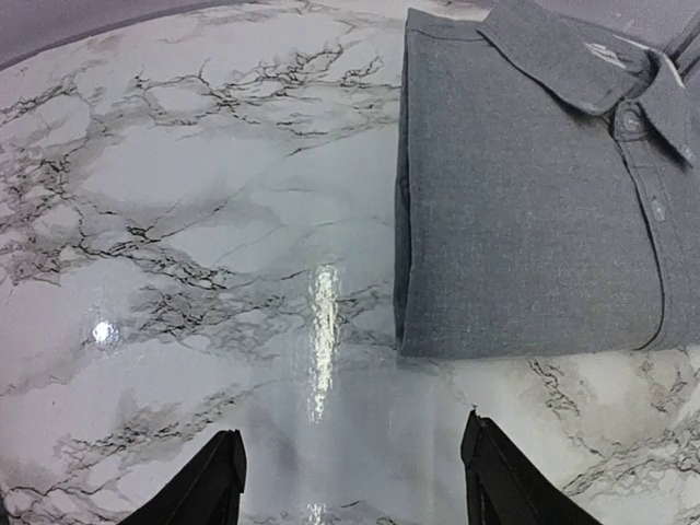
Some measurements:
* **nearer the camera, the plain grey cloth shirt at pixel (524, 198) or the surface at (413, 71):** the plain grey cloth shirt at pixel (524, 198)
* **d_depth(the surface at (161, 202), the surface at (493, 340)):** 5.3 cm
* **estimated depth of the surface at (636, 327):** 13.3 cm
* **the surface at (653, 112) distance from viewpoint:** 15.7 cm
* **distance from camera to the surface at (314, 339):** 17.0 cm
